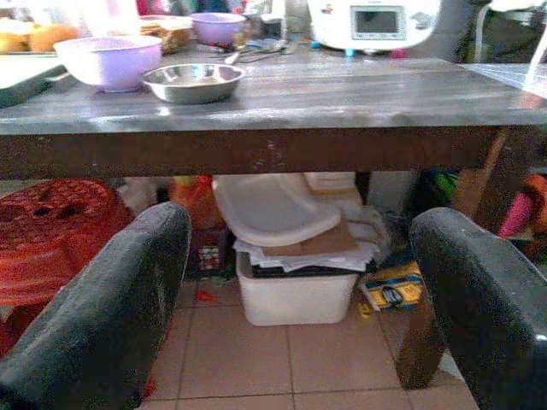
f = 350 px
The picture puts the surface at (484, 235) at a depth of 0.078 m.
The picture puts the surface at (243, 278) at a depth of 0.913 m.
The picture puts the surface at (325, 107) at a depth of 0.447 m.
